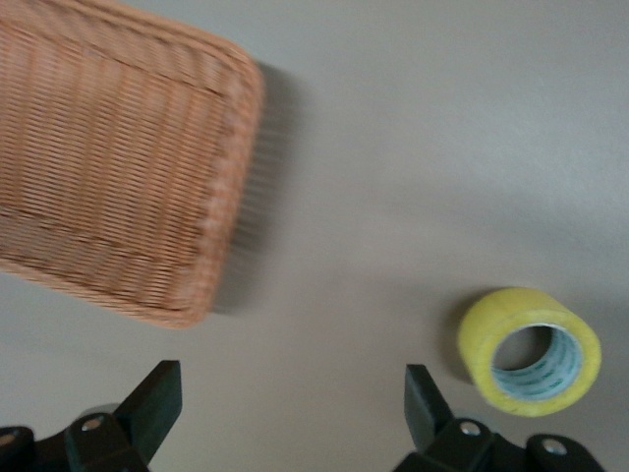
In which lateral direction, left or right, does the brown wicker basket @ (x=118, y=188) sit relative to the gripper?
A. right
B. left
B
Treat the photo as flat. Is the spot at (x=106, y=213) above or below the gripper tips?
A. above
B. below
A
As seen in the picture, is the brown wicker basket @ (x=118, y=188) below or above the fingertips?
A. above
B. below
A
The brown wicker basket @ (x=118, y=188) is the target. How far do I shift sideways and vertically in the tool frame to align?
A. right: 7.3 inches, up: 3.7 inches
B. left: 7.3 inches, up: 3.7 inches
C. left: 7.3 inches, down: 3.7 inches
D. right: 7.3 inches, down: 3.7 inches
B
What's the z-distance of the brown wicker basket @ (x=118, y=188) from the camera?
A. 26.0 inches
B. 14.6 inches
B
